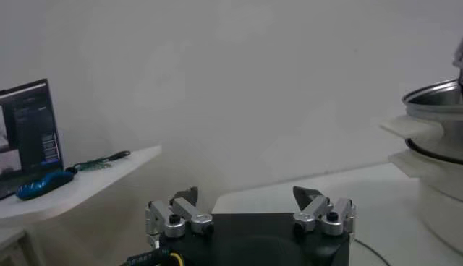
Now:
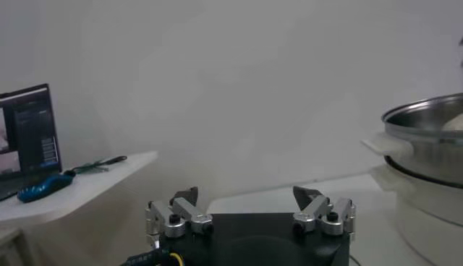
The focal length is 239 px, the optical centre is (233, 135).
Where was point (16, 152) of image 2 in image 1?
[16, 151]
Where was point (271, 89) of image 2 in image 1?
[278, 78]
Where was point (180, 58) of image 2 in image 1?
[182, 48]
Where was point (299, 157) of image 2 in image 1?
[309, 149]
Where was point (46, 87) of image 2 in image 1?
[45, 83]
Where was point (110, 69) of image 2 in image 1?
[110, 63]
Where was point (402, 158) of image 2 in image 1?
[430, 141]
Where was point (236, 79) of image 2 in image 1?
[241, 69]
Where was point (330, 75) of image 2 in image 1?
[339, 61]
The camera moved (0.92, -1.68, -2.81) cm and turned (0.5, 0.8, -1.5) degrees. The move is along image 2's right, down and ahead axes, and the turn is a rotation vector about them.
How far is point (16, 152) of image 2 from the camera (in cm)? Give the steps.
Match in image 1: (16, 151)
Lens distortion: small
Without the rotation = (16, 151) rotated by (-0.5, -0.8, 1.5) degrees = (9, 148)
Shift in x = 9 - 16 = -7 px, too small to triangulate
Estimated depth: about 66.2 cm
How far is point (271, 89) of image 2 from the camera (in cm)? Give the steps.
Match in image 1: (278, 78)
Lens distortion: small
Without the rotation = (278, 78) rotated by (-0.5, -0.8, 1.5) degrees = (276, 81)
Shift in y = 81 - 89 = -8 px, too small to triangulate
Estimated depth: about 69.6 cm
